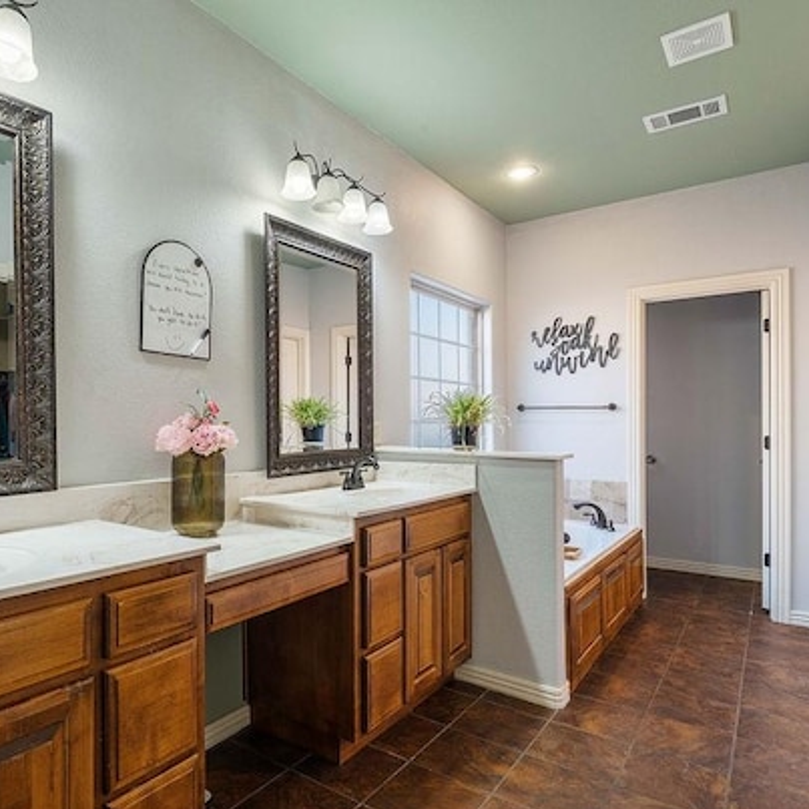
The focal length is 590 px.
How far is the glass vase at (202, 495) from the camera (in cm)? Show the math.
Edges: (195, 452), (195, 537)
Physical size: about 26.8 cm
Size in the image = 537 - 452 = 85 px
Distance from the camera = focal length * physical size / size in the image = 590 * 26.8 / 85 = 186.0 cm
